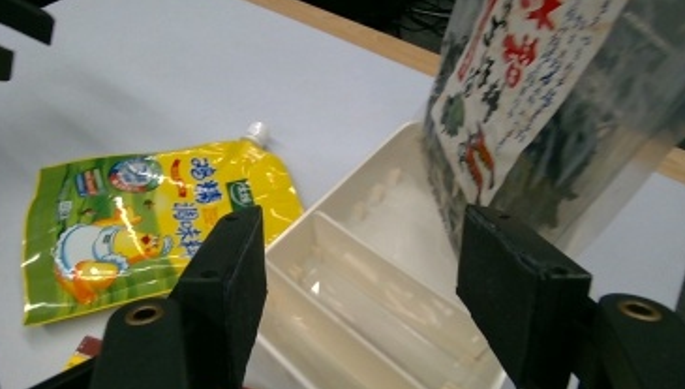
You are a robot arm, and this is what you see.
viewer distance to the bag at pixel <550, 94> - 17.2 centimetres
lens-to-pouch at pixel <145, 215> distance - 31.0 centimetres
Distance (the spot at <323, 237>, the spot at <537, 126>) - 14.9 centimetres
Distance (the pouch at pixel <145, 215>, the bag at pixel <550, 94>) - 28.2 centimetres
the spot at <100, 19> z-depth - 52.8 centimetres
